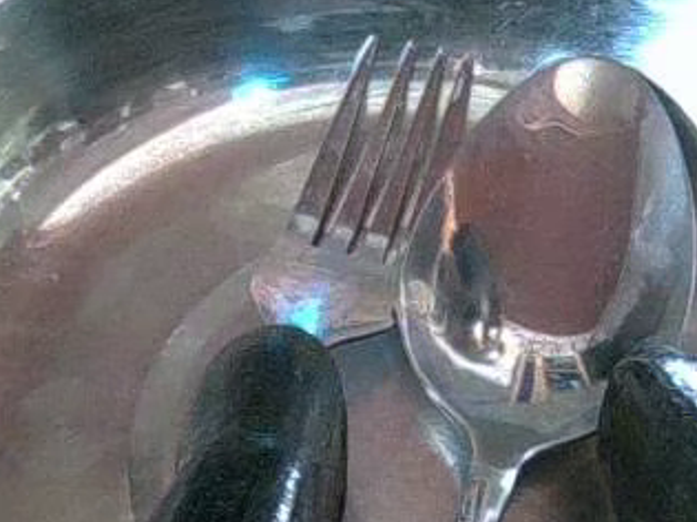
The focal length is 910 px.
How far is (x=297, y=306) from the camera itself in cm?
13.9

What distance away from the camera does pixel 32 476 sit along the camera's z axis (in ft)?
0.423

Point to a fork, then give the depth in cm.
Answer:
(375, 180), 15.2 cm

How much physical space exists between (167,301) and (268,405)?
68 millimetres

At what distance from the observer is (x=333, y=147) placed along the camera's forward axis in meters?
0.157

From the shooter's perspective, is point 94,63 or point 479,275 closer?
point 479,275

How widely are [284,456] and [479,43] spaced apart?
0.334 feet

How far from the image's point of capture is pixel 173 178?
0.520 feet

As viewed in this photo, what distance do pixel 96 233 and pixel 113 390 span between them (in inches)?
1.15

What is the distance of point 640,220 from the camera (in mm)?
132

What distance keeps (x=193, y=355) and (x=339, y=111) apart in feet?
0.167

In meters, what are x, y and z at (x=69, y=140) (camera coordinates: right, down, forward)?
(-0.046, -0.019, 0.153)

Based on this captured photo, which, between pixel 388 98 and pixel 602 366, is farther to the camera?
pixel 388 98

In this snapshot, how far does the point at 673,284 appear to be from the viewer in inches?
5.12

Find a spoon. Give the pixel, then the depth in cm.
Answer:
(541, 264), 12.8 cm

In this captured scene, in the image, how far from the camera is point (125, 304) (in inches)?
5.83

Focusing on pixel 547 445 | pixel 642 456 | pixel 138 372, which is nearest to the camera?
pixel 642 456

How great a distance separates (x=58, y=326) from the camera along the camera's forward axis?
144 millimetres

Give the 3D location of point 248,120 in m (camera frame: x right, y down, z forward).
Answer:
(-0.017, -0.024, 0.161)
